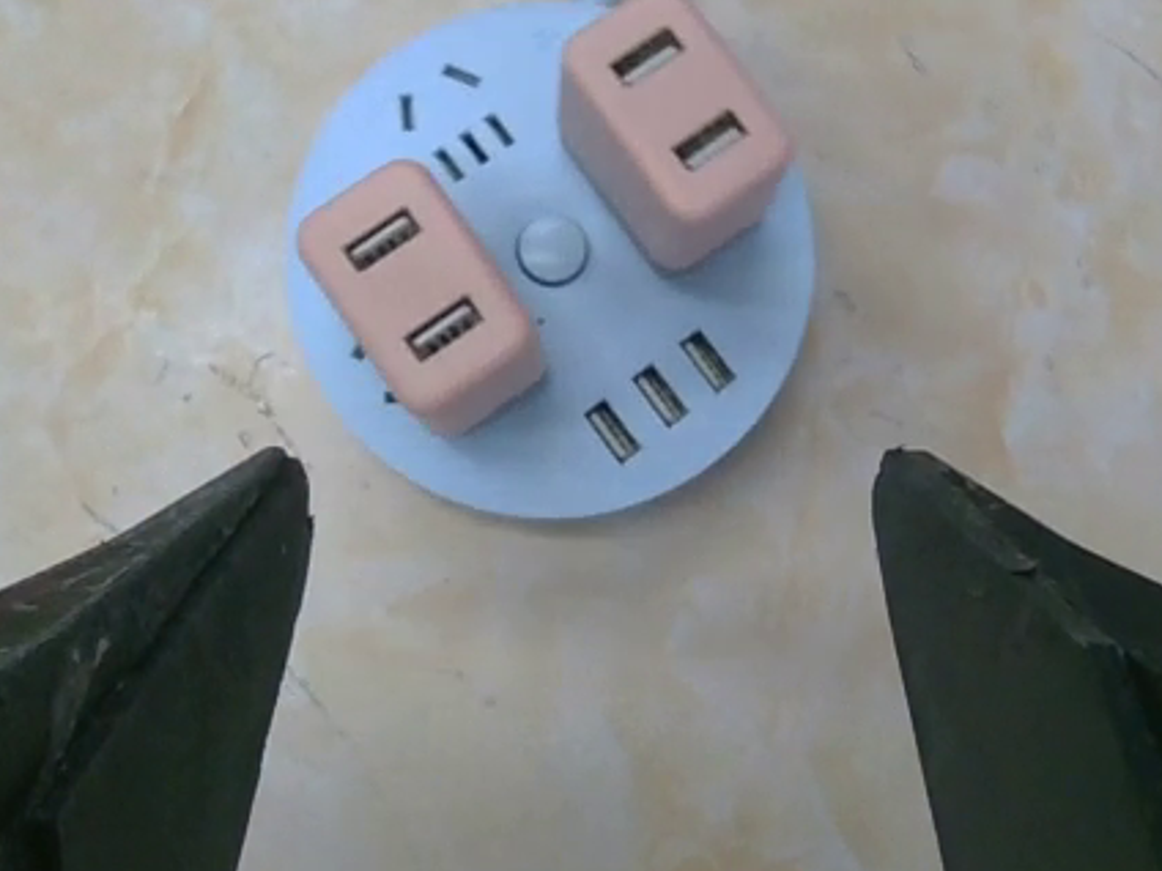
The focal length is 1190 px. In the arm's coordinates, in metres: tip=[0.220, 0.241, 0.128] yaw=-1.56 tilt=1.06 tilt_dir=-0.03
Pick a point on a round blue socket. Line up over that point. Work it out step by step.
Round blue socket: pixel (672, 343)
Where the gripper would land: (573, 510)
Offset right in the picture ~ 0.020 m
Offset up in the picture ~ 0.033 m
Picture right, in the arm's axes = (cos(yaw), sin(yaw)) = (cos(-1.56), sin(-1.56)) = (0.011, -1.000)
Picture up, in the arm's axes = (-sin(yaw), cos(yaw)) = (1.000, 0.011)
Move = offset right * picture right + offset up * picture up = 0.020 * (0.011, -1.000) + 0.033 * (1.000, 0.011) = (0.033, -0.020) m
Goal = tip + move = (0.220, 0.241) + (0.033, -0.020) = (0.253, 0.221) m
Length of the move = sqrt(0.033**2 + (-0.020)**2) = 0.039 m
Lined up before moving (within 0.02 m)? 0.039 >= 0.02, so no
